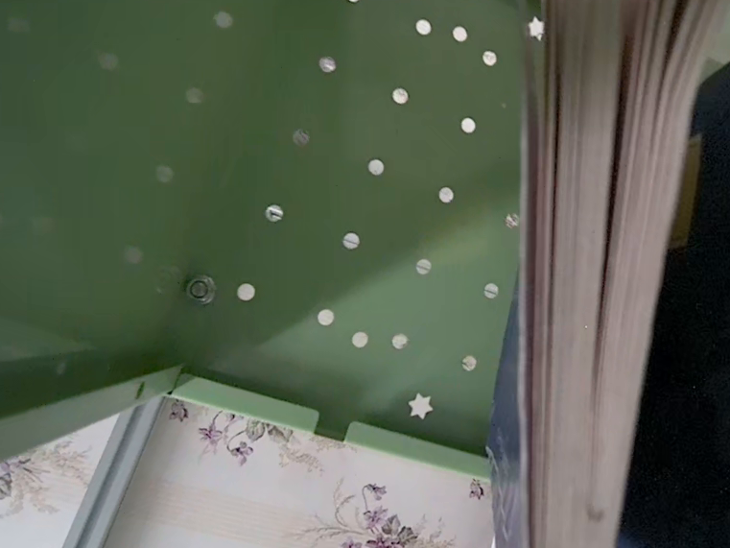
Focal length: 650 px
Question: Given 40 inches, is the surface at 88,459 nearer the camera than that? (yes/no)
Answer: yes

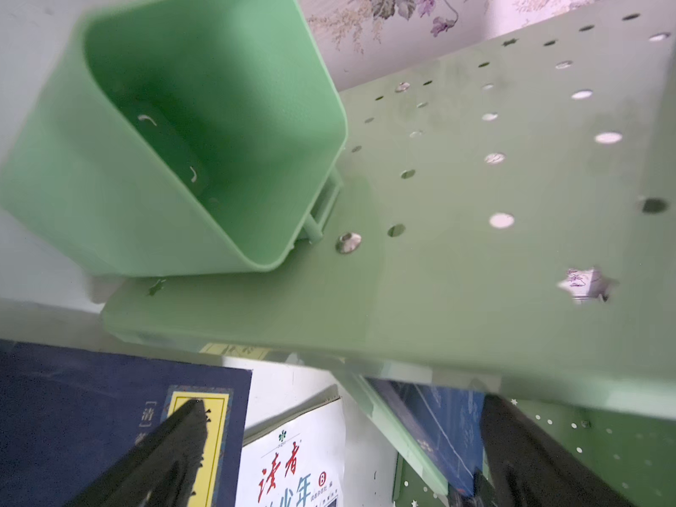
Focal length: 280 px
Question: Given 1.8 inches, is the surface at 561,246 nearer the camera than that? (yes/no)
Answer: no

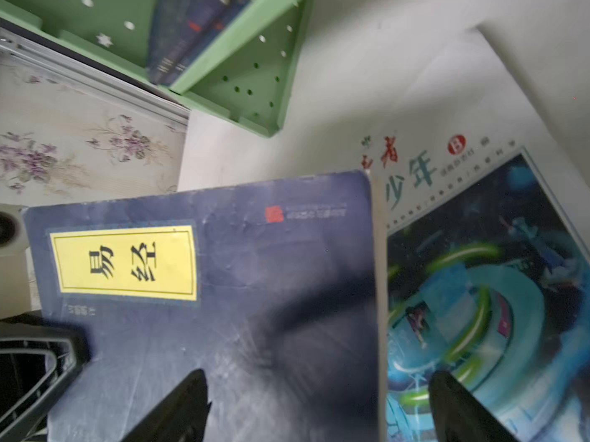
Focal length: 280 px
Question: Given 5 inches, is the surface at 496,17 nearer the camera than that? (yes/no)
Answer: no

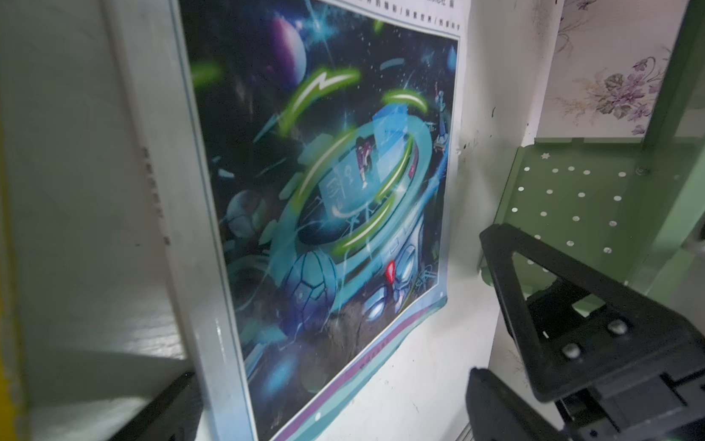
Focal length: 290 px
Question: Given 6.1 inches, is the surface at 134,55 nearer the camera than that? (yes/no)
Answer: yes

